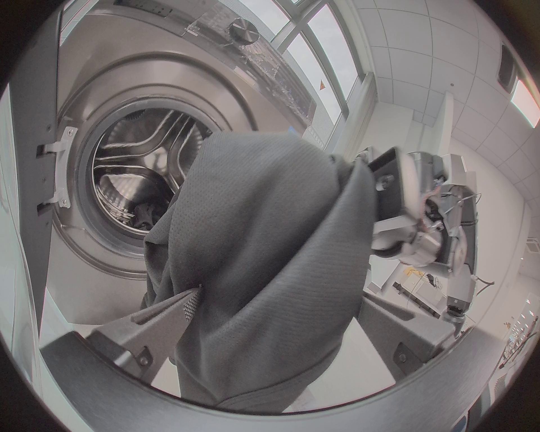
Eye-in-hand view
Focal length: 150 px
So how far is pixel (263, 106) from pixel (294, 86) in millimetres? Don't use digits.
one hundred nine millimetres
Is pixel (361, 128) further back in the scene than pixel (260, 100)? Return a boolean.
true
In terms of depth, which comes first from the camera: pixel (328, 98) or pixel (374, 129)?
pixel (328, 98)
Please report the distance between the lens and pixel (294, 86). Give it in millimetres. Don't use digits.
two hundred seventy-nine millimetres
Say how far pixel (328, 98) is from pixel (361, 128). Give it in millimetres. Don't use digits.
eight hundred fifty-six millimetres
